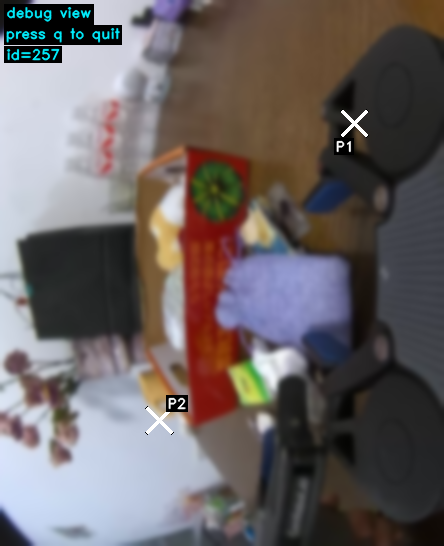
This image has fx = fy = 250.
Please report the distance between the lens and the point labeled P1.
That's 6.4 cm.
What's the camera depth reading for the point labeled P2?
Close to 86.5 cm.
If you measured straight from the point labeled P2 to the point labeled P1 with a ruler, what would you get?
The distance is about 109.9 cm.
